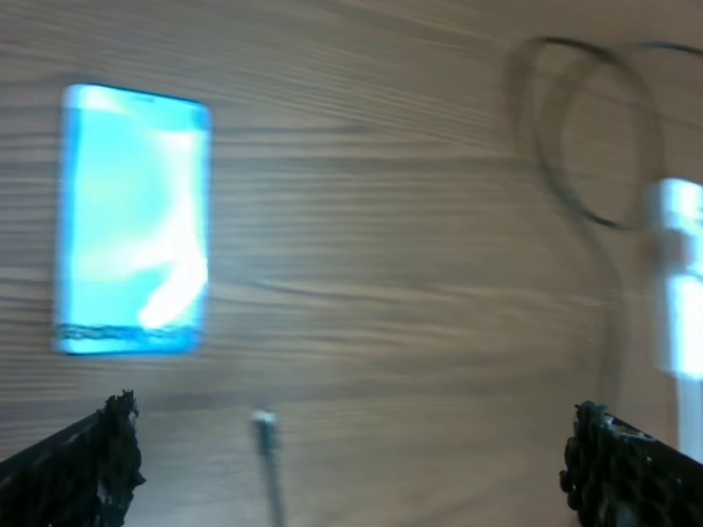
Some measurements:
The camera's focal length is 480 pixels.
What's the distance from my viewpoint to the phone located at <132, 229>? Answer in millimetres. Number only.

283

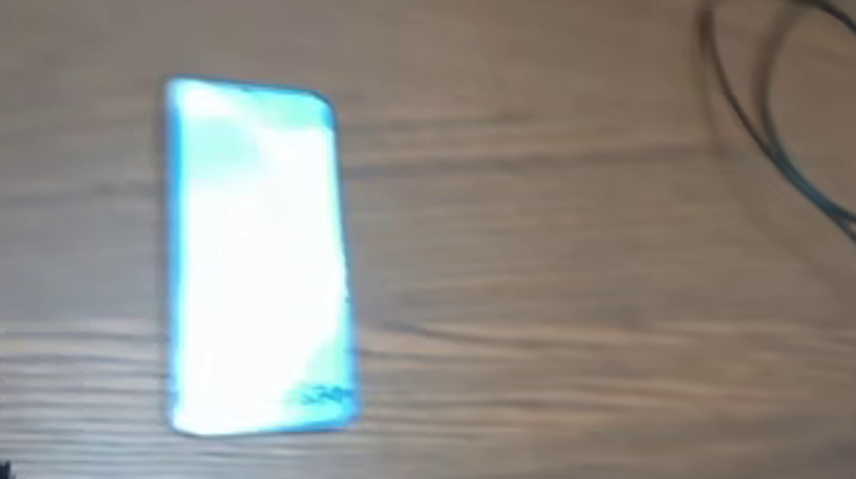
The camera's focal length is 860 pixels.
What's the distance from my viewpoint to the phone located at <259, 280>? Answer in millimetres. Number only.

373

